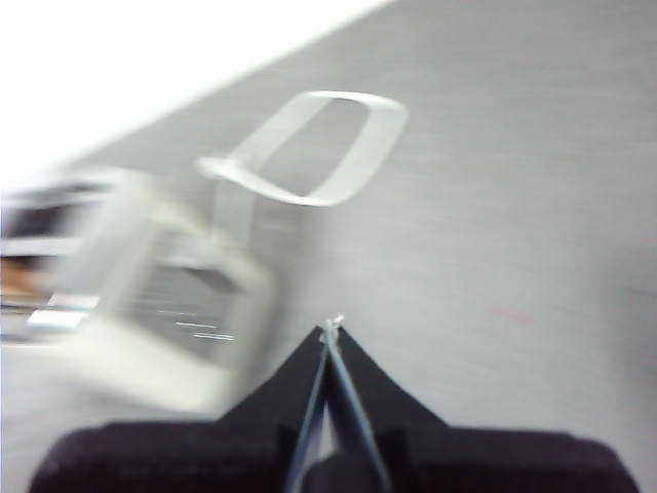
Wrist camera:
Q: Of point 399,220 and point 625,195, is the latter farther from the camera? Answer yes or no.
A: No
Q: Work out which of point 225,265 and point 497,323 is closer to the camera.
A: Point 497,323
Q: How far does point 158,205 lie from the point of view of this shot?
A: About 35.9 cm
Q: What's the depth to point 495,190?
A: About 40.5 cm
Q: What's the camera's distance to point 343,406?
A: About 9.9 cm
